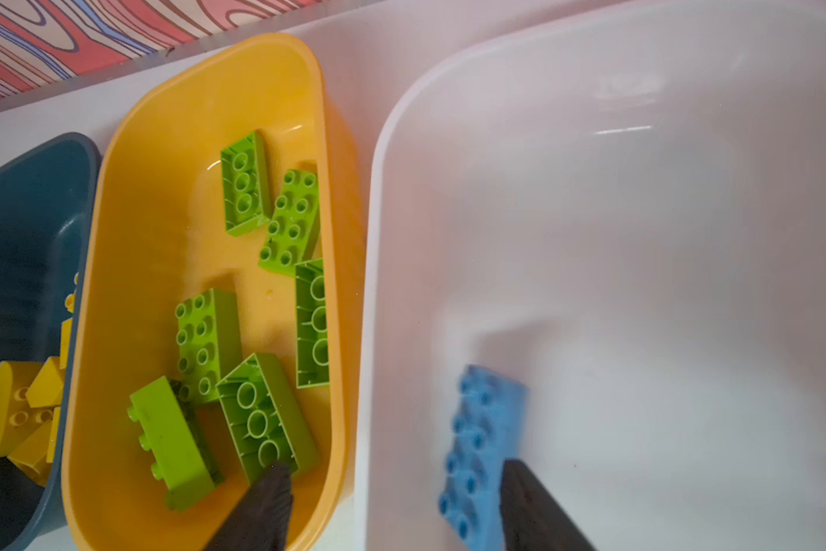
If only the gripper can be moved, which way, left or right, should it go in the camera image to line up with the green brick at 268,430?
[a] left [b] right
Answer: a
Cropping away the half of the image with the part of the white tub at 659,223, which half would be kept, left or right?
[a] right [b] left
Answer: b
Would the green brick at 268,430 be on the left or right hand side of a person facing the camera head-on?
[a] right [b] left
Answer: a
